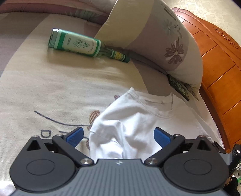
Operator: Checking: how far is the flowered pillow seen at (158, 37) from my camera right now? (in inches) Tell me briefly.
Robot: Maybe 13 inches.
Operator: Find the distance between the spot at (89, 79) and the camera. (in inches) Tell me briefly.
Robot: 9 inches or so.
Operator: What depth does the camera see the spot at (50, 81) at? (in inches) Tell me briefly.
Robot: About 7 inches.
